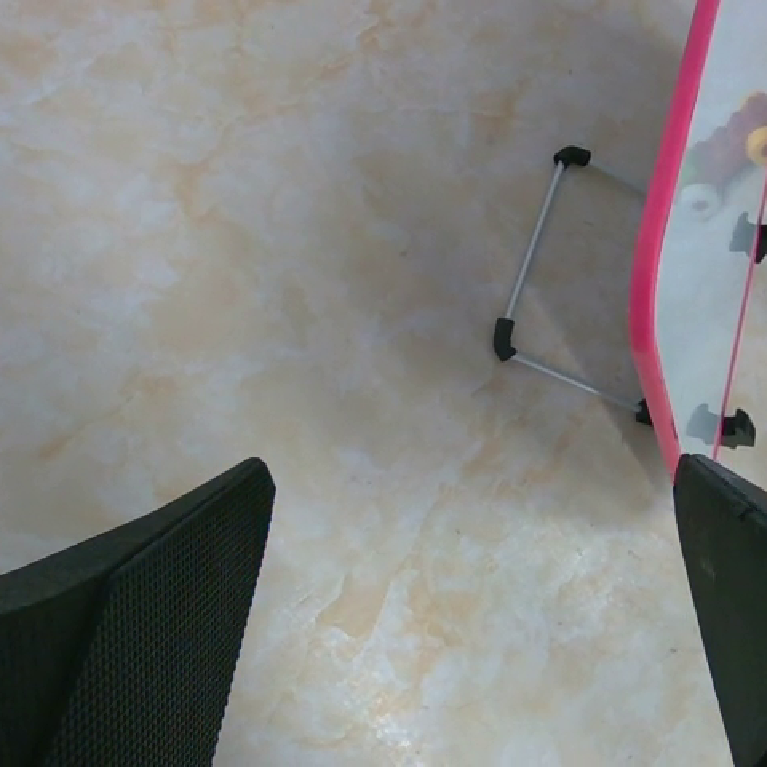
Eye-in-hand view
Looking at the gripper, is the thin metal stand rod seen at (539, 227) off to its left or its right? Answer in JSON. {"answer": "right"}
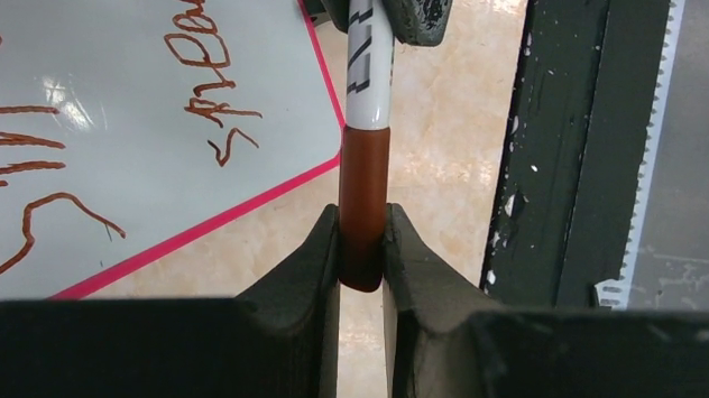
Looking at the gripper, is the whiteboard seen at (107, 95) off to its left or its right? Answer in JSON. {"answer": "left"}
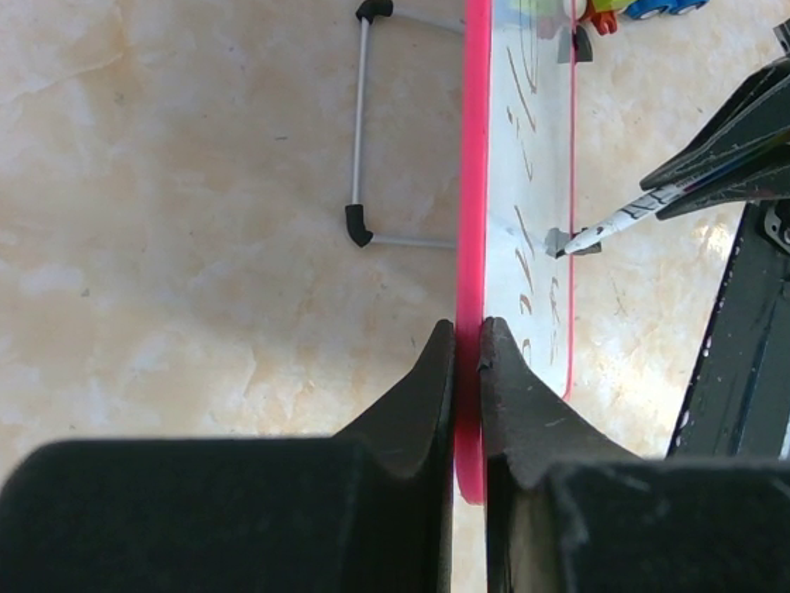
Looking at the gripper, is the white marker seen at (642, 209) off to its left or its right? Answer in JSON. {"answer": "right"}
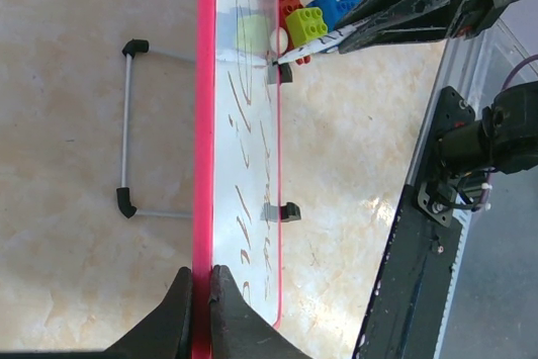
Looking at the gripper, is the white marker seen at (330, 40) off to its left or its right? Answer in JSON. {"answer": "right"}
